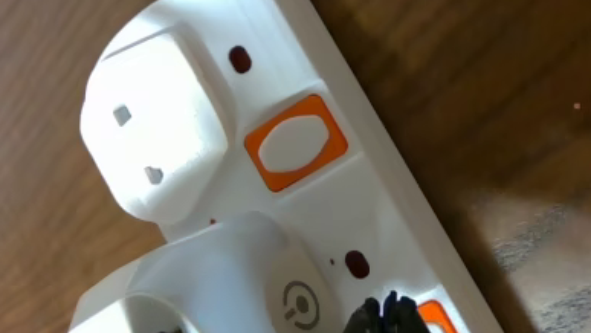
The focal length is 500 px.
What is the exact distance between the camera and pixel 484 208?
0.12m

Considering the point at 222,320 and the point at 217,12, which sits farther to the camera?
the point at 217,12

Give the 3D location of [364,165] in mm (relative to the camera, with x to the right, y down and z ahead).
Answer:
(16, 0, 114)

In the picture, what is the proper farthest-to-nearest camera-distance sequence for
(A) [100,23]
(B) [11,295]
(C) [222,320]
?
(B) [11,295] → (A) [100,23] → (C) [222,320]

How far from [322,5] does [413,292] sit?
3.05 inches

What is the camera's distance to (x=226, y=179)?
0.414 feet

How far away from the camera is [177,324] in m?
0.10

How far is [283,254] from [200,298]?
0.68 inches

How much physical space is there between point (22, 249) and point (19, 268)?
0.034 ft

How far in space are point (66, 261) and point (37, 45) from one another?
89 millimetres

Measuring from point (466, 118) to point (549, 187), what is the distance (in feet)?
0.08

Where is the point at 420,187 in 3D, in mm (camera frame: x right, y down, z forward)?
(33, 5, 126)

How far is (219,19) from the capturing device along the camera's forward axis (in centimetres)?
12.2

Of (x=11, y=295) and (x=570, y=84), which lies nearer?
(x=570, y=84)

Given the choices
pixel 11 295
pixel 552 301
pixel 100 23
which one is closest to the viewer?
pixel 552 301

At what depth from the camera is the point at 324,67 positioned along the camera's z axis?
0.391ft

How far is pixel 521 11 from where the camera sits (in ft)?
0.34

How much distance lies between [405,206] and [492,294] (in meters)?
0.03

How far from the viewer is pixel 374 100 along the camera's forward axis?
0.424 feet

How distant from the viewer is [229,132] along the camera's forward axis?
122 mm

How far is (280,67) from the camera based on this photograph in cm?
11.8

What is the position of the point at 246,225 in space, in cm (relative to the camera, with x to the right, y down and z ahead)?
(-0.9, 1.2, 10.3)

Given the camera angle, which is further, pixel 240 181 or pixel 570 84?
pixel 240 181
